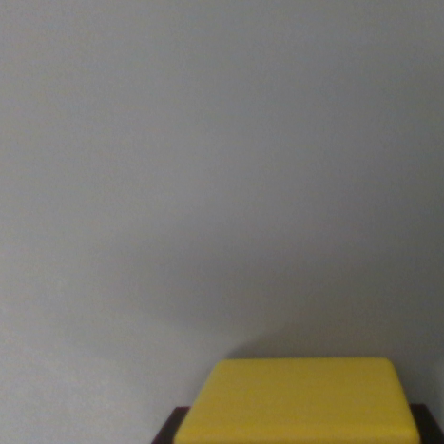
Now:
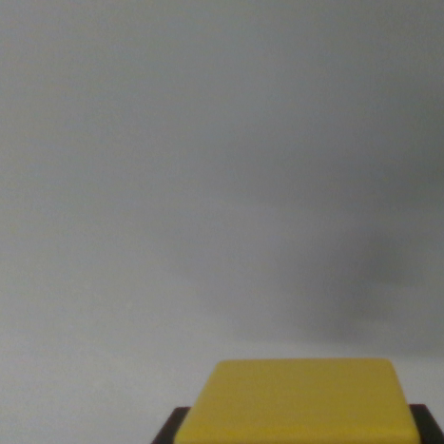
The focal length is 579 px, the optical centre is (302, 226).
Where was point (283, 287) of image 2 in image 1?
[282, 257]
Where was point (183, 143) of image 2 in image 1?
[140, 51]
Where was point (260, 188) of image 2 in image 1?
[248, 116]
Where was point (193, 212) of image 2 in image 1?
[155, 151]
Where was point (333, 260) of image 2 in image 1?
[351, 219]
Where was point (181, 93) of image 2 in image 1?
out of view
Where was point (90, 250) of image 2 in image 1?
[12, 206]
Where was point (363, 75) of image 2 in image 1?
out of view
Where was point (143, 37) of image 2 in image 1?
out of view
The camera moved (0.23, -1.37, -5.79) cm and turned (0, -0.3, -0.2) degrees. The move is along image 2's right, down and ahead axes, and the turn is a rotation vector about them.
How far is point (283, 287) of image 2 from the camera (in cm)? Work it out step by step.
Same point in image 1: (282, 257)
Lens distortion: small
Without the rotation = (282, 257) rotated by (0, 0.3, 0.2) degrees = (285, 257)
Disparity in y = 257 - 287 = -30 px
Pixels from centre = 257 - 226 = 31 px
Depth = (focal length * move down - pixels from centre * move ahead) / disparity = (579 * (-1.37) - 31 * (-5.79)) / (-30) = (-793.23 - (-179.49)) / (-30) = -613.74 / (-30) = 20.5 cm
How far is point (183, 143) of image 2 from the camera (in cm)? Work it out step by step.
Same point in image 1: (140, 51)
Lens distortion: small
Without the rotation = (140, 51) rotated by (0, 0.3, 0.2) degrees = (144, 51)
Disparity in y = 51 - 143 = -92 px
Pixels from centre = 51 - 226 = -175 px
Depth = (focal length * move down - pixels from centre * move ahead) / disparity = (579 * (-1.37) - (-175) * (-5.79)) / (-92) = (-793.23 - 1013.25) / (-92) = -1806.48 / (-92) = 19.6 cm
